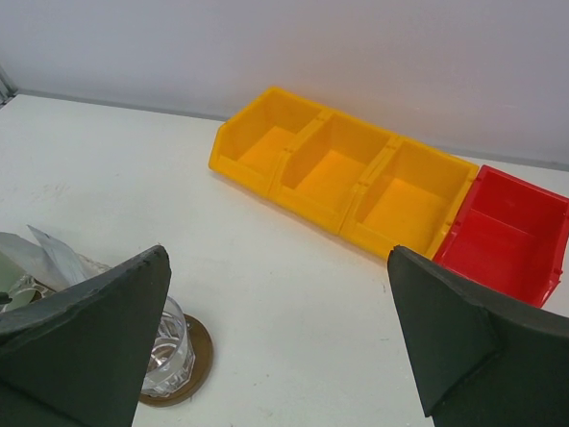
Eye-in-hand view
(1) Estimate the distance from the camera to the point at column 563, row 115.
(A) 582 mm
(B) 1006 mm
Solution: (A) 582 mm
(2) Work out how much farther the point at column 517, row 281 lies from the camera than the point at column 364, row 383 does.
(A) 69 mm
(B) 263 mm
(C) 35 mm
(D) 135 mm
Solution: (A) 69 mm
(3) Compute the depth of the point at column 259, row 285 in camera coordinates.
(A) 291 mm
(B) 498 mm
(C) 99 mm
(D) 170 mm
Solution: (B) 498 mm
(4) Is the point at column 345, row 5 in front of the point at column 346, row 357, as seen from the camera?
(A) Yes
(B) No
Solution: (B) No
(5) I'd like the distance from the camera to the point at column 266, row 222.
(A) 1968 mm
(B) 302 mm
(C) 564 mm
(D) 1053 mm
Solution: (C) 564 mm
